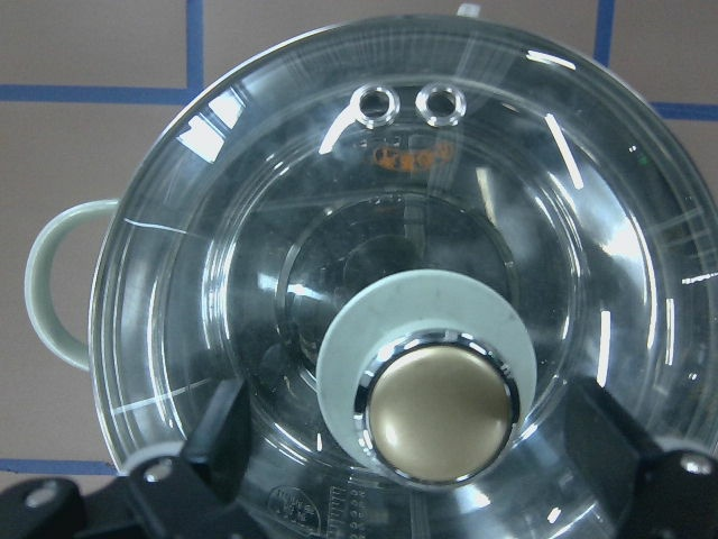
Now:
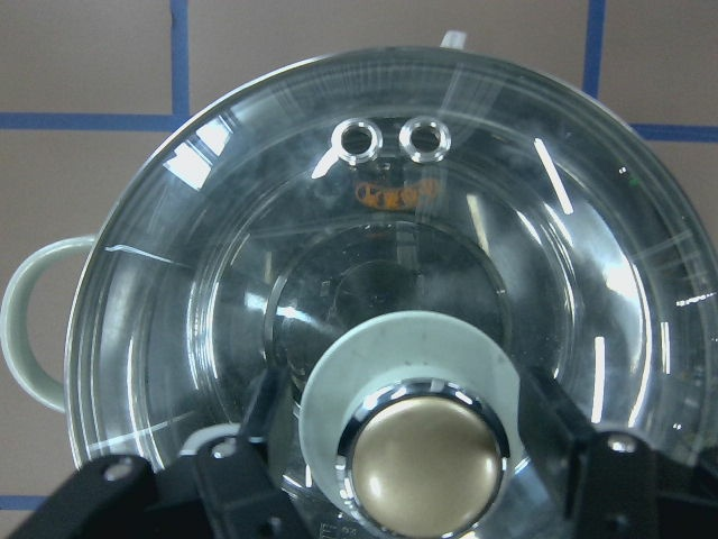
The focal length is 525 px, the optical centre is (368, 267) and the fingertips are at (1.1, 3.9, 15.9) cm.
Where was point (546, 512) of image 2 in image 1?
[553, 474]
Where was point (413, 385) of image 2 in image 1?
[428, 336]
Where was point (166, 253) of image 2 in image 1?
[182, 225]
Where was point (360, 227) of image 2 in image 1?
[370, 201]
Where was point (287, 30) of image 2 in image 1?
[301, 2]
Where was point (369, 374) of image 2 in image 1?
[385, 328]
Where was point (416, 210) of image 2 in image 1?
[428, 183]
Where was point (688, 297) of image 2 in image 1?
[694, 275]
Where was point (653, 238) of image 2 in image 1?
[664, 213]
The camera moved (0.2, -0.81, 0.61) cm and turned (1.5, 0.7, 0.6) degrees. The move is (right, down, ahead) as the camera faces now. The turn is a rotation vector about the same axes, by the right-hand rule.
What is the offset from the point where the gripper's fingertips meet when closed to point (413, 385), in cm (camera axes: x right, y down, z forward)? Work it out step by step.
Same point in image 1: (428, 336)
Lens distortion: small
With the camera's turn undone = (428, 336) rotated by (-1.5, -0.7, -0.6) degrees = (423, 349)
Parallax in y = 349 − 385 = -36 px
Pixels from centre = 349 − 267 = 82 px
Depth = (focal length × move down − pixels from centre × move ahead) ÷ parallax = (525 × (-0.81) − 82 × 0.61) ÷ (-36) = (-425.25 − 50.02) ÷ (-36) = -475.27 ÷ (-36) = 13.2 cm
Right of the camera = (x − centre x) × depth ÷ focal length = (413 − 368) × 13.2 ÷ 525 = 1.1 cm
Down from the camera = (y − centre y) × depth ÷ focal length = (385 − 267) × 13.2 ÷ 525 = 3.0 cm
From the fingertips = (right, down, depth) − fingertips = (1.1, 3.0, 13.2) − (1.1, 3.9, 15.9) = (0.0, -0.9, -2.7) cm
Between the fingers? maybe
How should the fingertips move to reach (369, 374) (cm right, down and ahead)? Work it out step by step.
Same point in image 1: (385, 328)
Lens distortion: small
With the camera's turn undone = (385, 328) rotated by (-1.5, -0.7, -0.6) degrees = (379, 342)
Parallax in y = 342 − 374 = -32 px
Pixels from centre = 342 − 267 = 75 px
Depth = (focal length × move down − pixels from centre × move ahead) ÷ parallax = (525 × (-0.81) − 75 × 0.61) ÷ (-32) = (-425.25 − 45.75) ÷ (-32) = -471 ÷ (-32) = 14.7 cm
Right of the camera = (x − centre x) × depth ÷ focal length = (369 − 368) × 14.7 ÷ 525 = 0.0 cm
Down from the camera = (y − centre y) × depth ÷ focal length = (374 − 267) × 14.7 ÷ 525 = 3.0 cm
From the fingertips = (right, down, depth) − fingertips = (0.0, 3.0, 14.7) − (1.1, 3.9, 15.9) = (-1.1, -0.9, -1.2) cm
Between the fingers? maybe
